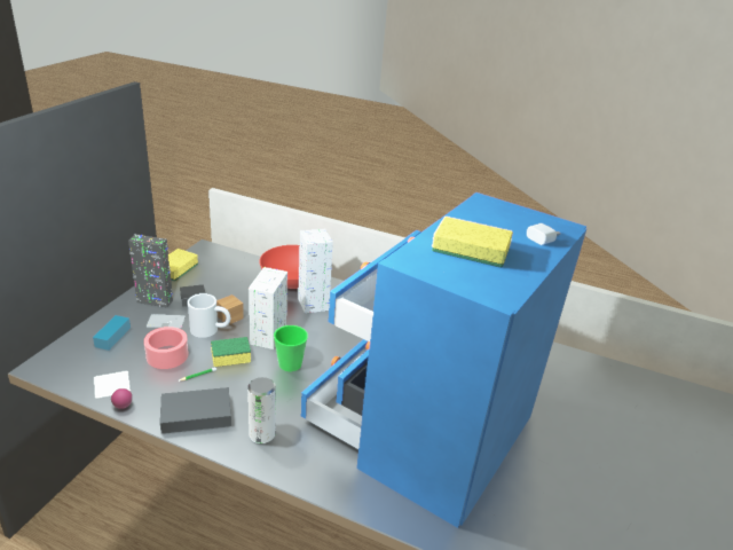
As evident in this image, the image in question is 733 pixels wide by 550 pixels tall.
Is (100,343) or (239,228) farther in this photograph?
(239,228)

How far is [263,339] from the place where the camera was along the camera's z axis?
1.477m

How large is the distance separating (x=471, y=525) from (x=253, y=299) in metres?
0.670

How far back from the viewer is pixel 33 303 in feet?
5.236

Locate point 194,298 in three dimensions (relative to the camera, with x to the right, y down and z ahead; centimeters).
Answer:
(-42.3, 5.8, 150.5)

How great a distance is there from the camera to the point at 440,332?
0.947 meters

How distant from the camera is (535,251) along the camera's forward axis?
3.394 feet

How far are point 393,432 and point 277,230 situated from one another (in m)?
0.934

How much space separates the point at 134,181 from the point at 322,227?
1.925 feet

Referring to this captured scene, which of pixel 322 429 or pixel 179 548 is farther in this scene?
pixel 179 548

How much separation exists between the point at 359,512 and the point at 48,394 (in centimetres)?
72.0

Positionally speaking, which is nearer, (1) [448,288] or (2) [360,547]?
(1) [448,288]

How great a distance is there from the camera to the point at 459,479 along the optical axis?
1.053 meters

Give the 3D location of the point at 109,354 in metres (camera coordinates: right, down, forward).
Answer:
(-0.598, 0.185, 1.420)

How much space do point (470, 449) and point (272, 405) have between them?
1.289ft

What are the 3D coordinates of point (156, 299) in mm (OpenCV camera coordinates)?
(-545, 64, 1587)

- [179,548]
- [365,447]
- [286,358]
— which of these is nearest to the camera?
[365,447]

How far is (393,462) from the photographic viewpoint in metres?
1.131

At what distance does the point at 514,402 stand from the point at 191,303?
0.807 meters

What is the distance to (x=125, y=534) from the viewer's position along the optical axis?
1789 millimetres

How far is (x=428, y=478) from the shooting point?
3.591ft

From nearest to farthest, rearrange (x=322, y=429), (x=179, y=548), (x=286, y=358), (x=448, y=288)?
1. (x=448, y=288)
2. (x=322, y=429)
3. (x=286, y=358)
4. (x=179, y=548)

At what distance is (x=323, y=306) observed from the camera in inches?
64.24
